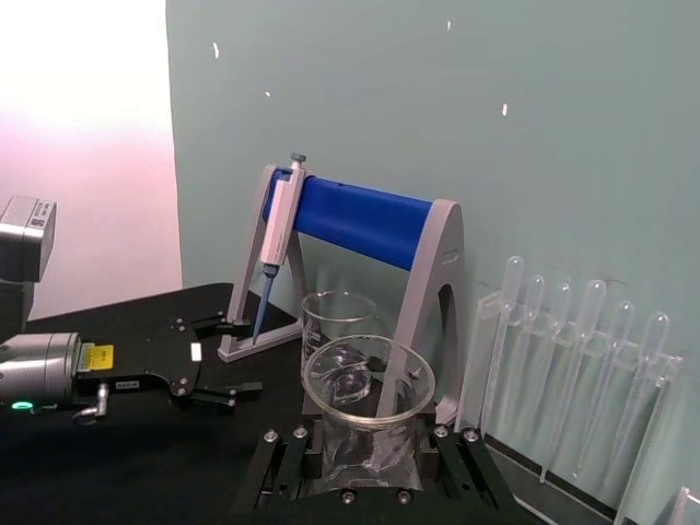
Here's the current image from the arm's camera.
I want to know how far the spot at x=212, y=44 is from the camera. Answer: Around 79.5 centimetres
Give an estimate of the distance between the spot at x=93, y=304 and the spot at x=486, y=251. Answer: Around 88.8 centimetres
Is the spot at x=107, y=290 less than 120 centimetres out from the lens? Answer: Yes
